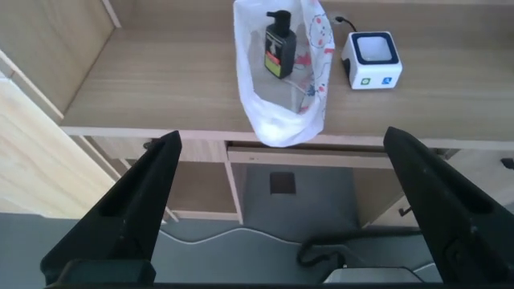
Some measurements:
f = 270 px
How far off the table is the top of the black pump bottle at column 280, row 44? It reaches 12.9 cm.
